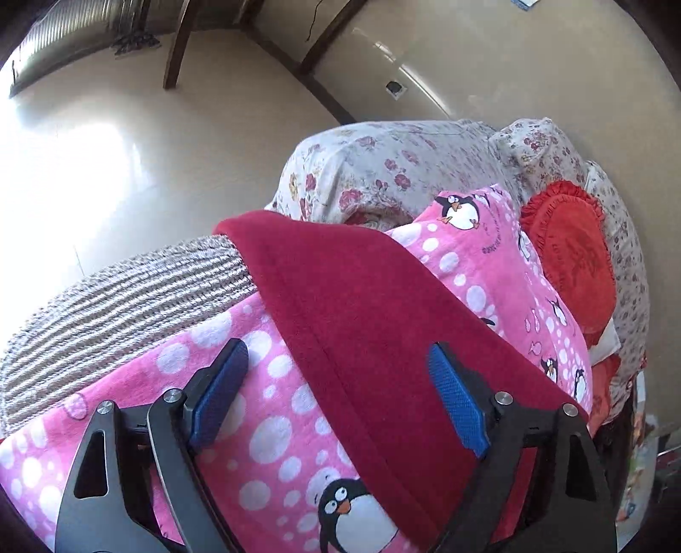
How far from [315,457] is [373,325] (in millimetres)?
72

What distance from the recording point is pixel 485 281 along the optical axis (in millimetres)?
171

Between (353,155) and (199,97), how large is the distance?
37.42 inches

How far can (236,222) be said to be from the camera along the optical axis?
158 mm

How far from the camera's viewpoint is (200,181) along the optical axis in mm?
667

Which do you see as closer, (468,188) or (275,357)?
(275,357)

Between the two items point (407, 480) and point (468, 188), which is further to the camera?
point (468, 188)

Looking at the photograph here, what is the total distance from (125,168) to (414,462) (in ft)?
2.97

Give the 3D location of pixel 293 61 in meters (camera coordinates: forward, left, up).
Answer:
(1.118, 0.253, 1.255)

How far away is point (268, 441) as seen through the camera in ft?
0.30

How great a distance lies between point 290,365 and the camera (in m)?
0.11

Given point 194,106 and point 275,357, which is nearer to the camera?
point 275,357

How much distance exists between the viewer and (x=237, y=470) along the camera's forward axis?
0.08m

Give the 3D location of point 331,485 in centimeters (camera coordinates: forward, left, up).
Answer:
(9.1, 0.2, -9.4)

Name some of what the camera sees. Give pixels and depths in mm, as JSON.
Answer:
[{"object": "grey striped cover", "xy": [128, 298], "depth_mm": 104}, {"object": "pink blanket", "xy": [264, 426], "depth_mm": 94}]

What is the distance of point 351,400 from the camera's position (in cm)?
10.9

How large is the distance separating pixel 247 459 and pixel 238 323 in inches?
2.47

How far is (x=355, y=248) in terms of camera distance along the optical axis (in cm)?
16.0
